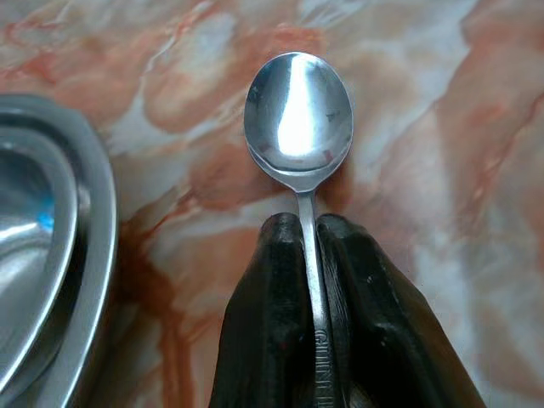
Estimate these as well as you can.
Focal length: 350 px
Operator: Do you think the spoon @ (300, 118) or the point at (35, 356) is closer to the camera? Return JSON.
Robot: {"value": "point at (35, 356)"}
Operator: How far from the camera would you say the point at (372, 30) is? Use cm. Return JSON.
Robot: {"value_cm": 18.0}
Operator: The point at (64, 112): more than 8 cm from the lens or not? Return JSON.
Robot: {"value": true}
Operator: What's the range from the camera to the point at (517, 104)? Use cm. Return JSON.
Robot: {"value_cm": 13.5}
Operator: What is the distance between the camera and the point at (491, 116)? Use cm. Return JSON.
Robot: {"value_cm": 13.5}
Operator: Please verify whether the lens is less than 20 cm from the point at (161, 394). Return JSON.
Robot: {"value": true}
